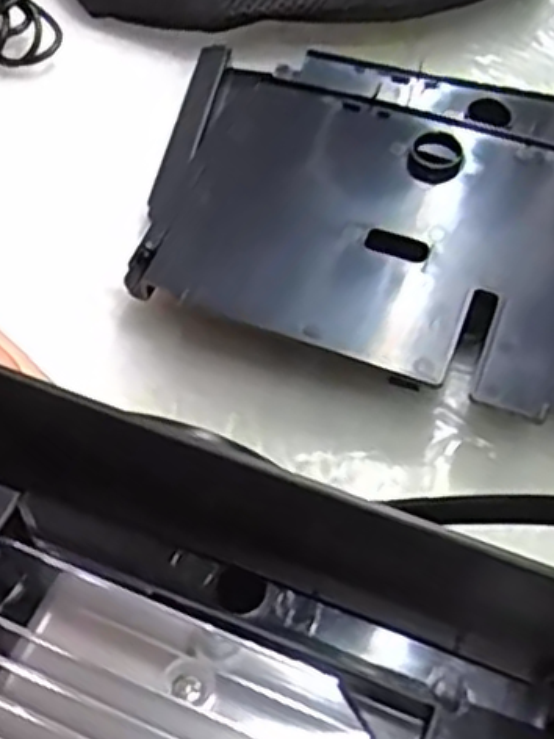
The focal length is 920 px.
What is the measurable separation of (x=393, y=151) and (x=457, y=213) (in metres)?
0.038

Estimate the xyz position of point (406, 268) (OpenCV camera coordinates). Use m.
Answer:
(0.046, -0.036, 0.334)

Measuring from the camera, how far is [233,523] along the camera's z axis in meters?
0.180

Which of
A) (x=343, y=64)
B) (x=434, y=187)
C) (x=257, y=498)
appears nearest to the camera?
(x=257, y=498)

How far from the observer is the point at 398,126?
378 mm

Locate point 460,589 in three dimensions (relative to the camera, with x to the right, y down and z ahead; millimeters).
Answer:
(33, 40, 167)

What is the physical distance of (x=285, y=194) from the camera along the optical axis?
1.152 ft

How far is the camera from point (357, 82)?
1.316 ft

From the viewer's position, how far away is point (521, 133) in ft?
1.216

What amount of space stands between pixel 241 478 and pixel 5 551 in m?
0.047

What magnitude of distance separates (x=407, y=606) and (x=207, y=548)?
0.042 metres

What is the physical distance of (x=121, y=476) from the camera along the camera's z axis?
0.184m

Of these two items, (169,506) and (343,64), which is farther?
(343,64)

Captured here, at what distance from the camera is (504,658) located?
176 mm

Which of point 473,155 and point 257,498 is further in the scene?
point 473,155

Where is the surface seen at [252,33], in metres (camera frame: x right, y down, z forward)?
(-0.012, -0.164, 0.459)

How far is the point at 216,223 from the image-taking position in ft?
1.153

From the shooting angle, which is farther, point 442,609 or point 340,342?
point 340,342

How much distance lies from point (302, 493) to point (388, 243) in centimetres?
19.3

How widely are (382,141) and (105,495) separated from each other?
0.751 ft

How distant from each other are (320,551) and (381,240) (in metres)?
0.187

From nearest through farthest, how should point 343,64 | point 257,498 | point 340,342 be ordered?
point 257,498 → point 340,342 → point 343,64

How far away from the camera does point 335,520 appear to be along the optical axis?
0.167 m
